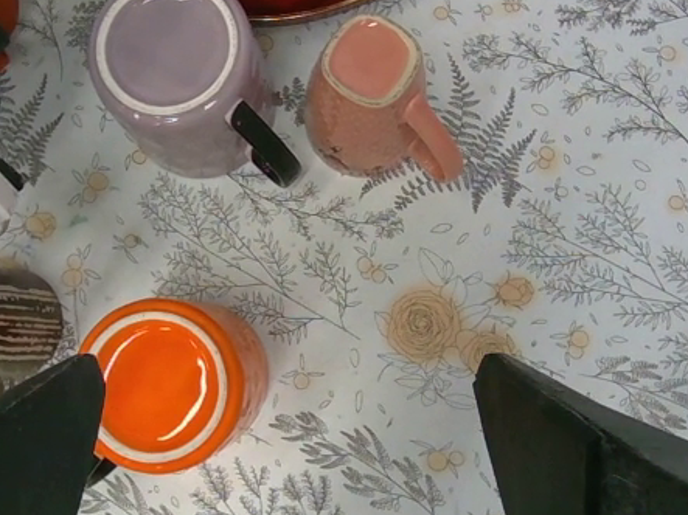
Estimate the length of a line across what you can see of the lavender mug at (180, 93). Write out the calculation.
True size ≈ 7.6 cm
Edge pixels: (113, 117), (260, 65)
Apparent size = sqrt((260 - 113)^2 + (117 - 65)^2) = 156 px
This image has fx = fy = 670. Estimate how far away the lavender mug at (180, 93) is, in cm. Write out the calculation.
Depth = focal length * true size / apparent size = 670 * 7.6 / 156 = 32.6 cm
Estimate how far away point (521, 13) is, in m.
0.402
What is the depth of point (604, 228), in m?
0.387
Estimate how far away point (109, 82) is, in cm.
32.4
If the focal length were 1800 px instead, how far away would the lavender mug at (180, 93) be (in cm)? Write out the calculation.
Depth = focal length * true size / apparent size = 1800 * 7.6 / 156 = 87.7 cm
